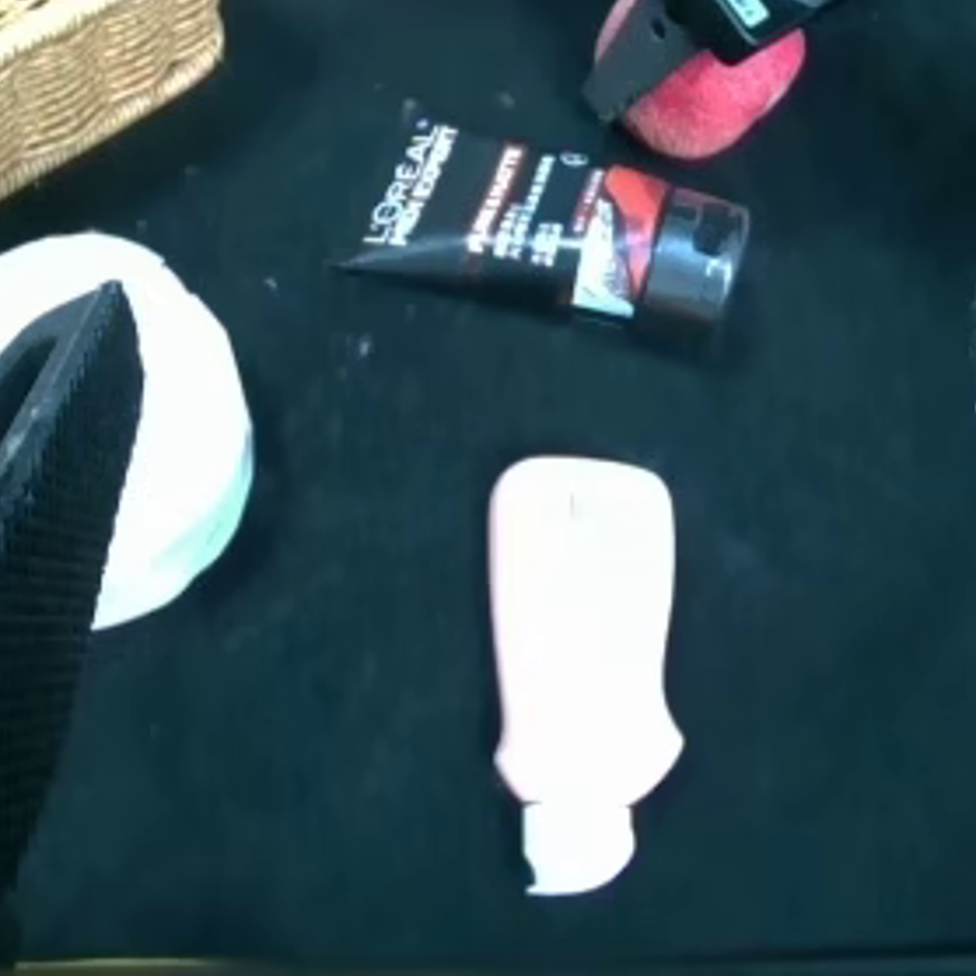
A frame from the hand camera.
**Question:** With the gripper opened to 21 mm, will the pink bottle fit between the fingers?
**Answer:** no

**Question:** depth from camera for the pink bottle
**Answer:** 307 mm

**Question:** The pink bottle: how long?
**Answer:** 113 mm

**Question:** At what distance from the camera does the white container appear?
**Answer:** 298 mm

